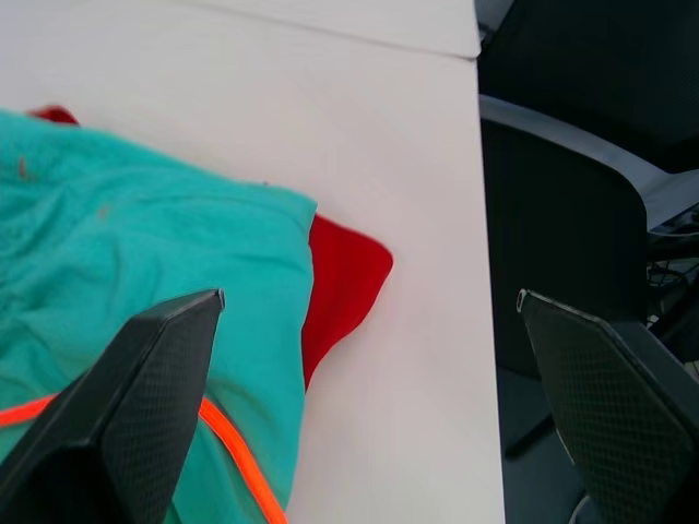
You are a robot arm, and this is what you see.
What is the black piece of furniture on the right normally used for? It looks like a chair, which is normally used for sitting on.
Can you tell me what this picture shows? A gripper with black, textured fingers is held over a white table with teal and red fabric and an orange strip on it, and there is a black chair to the right.
Of the spot at (340, 274) and point (635, 433), which one is farther from the camera? The spot at (340, 274).
Checking: how far is point (153, 353) from my camera right now? A rough figure will do. Don't use digits. Seven centimetres.
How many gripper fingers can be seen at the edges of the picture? Two gripper fingers can be seen.
Estimate how far from the lens point (478, 489) is. A rough figure will do. Don't use digits. Twenty centimetres.
